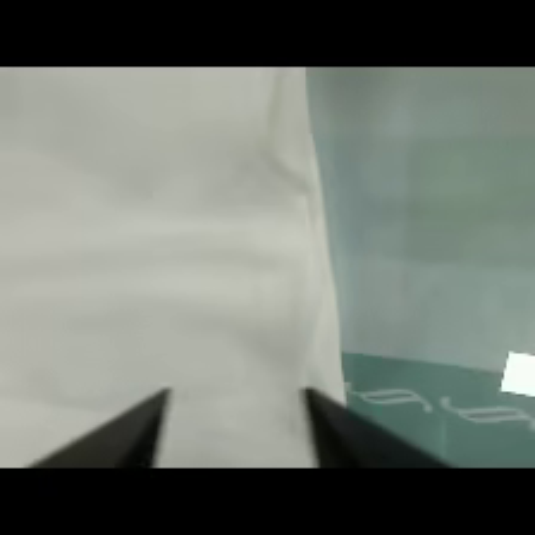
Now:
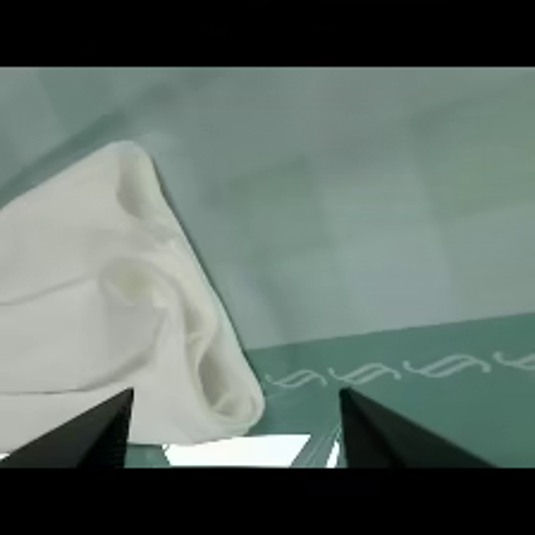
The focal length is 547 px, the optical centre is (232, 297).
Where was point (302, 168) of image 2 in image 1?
[499, 163]
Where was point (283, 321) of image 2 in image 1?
[368, 329]
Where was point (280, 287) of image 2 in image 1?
[385, 293]
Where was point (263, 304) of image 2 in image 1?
[350, 305]
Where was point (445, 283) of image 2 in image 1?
out of view
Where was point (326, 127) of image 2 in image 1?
out of view
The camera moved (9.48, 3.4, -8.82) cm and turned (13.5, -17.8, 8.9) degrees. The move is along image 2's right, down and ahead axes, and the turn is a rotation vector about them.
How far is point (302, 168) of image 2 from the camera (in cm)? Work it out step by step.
Match in image 1: (499, 163)
Lens distortion: small
Without the rotation = (499, 163) rotated by (-13.5, 17.8, -8.9) degrees = (716, 219)
Shift in x = 716 - 302 = 414 px
Pixels from centre = 716 - 232 = 484 px
Depth = (focal length * move right - pixels from centre * move ahead) / shift = (547 * 9.48 - 484 * (-8.82)) / 414 = (5185.56 - (-4268.88)) / 414 = 9454.44 / 414 = 22.8 cm
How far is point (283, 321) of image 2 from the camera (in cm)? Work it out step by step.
Match in image 1: (368, 329)
Lens distortion: small
Without the rotation = (368, 329) rotated by (-13.5, 17.8, -8.9) degrees = (597, 437)
Shift in x = 597 - 283 = 314 px
Pixels from centre = 597 - 232 = 365 px
Depth = (focal length * move right - pixels from centre * move ahead) / shift = (547 * 9.48 - 365 * (-8.82)) / 314 = (5185.56 - (-3219.3)) / 314 = 8404.86 / 314 = 26.8 cm
